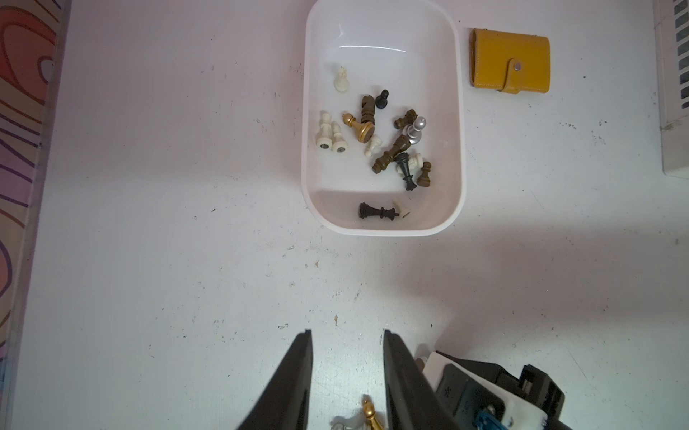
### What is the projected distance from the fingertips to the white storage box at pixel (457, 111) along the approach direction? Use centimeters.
around 21.2 cm

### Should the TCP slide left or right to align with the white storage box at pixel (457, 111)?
right

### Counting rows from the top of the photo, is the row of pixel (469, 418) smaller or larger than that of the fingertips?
larger

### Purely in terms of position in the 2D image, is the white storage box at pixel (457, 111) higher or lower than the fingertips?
higher

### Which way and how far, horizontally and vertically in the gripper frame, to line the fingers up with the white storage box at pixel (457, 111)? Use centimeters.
12.0 cm right, then 6.1 cm up

